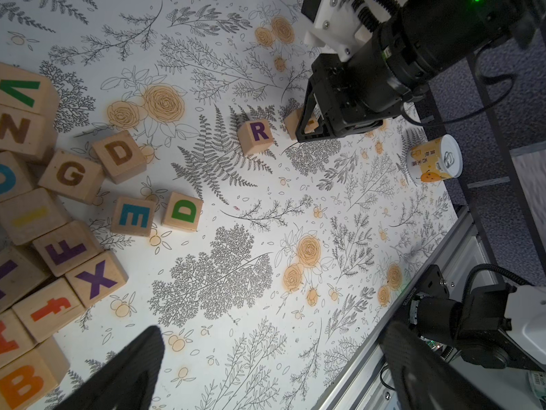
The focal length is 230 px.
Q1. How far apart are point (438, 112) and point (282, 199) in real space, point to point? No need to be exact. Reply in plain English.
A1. The Euclidean distance from point (438, 112) to point (282, 199) measures 46 cm.

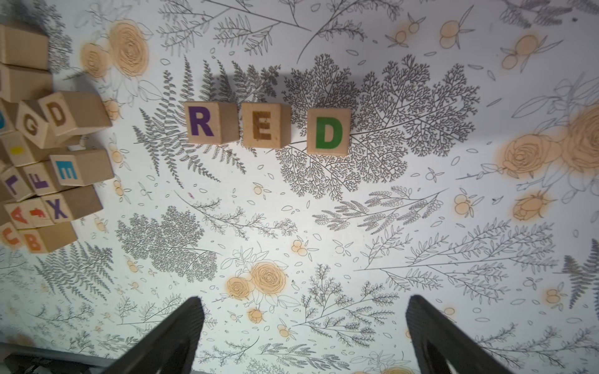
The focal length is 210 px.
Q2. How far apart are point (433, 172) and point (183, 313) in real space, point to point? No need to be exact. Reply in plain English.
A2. The Euclidean distance from point (433, 172) to point (183, 313) measures 18 cm.

